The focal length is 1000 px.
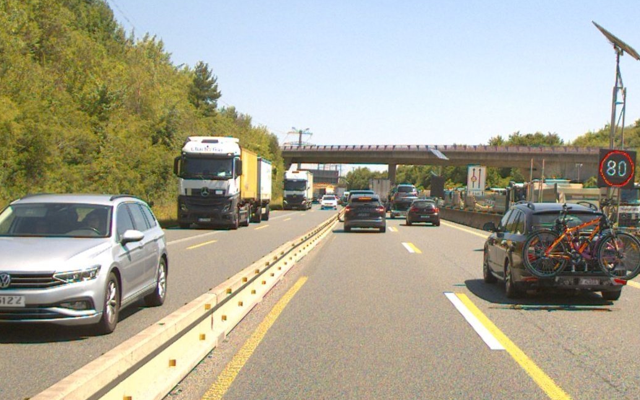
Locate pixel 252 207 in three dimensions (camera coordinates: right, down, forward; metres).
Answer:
(-3.42, 0.34, 51.15)

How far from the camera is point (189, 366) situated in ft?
27.3

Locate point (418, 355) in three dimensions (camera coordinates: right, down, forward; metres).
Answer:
(0.96, 1.45, 9.78)

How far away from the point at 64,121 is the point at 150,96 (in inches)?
1366

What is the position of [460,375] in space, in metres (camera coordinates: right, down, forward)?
(1.20, 1.43, 8.52)

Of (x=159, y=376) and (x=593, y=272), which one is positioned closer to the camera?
(x=159, y=376)

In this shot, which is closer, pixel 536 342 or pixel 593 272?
pixel 536 342

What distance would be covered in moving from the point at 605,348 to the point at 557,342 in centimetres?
59

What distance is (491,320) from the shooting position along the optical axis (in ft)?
40.5

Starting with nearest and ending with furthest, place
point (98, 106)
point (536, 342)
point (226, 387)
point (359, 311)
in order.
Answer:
1. point (226, 387)
2. point (536, 342)
3. point (359, 311)
4. point (98, 106)

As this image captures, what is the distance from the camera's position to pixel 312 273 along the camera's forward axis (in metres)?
19.8

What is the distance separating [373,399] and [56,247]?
18.3ft

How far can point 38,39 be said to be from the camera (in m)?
59.4

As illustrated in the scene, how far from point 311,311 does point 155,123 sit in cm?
5095

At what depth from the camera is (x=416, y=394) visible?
25.4ft

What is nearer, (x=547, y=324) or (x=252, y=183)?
(x=547, y=324)

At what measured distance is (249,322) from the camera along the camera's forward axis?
12093 mm

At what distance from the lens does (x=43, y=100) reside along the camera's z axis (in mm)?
40055

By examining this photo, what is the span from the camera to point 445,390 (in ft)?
25.7

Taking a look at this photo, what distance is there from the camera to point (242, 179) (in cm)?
4691

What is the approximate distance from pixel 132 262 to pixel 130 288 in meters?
0.29

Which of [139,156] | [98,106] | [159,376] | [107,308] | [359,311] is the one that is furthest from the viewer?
[139,156]

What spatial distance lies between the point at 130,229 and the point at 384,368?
5.73 metres
